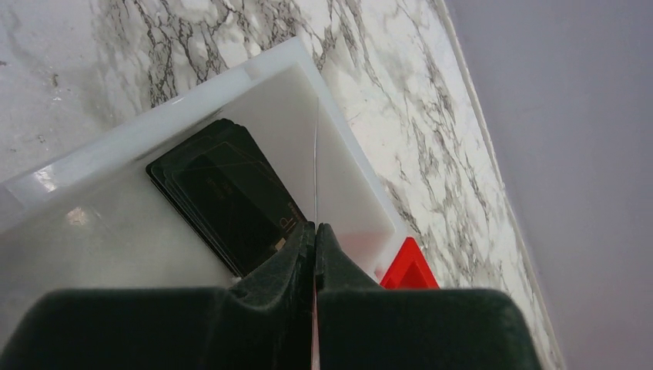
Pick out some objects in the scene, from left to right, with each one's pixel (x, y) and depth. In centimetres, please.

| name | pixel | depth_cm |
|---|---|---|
| white plastic tray | [92, 216] | 15.4 |
| black card | [219, 179] | 18.4 |
| red plastic object | [410, 269] | 18.8 |

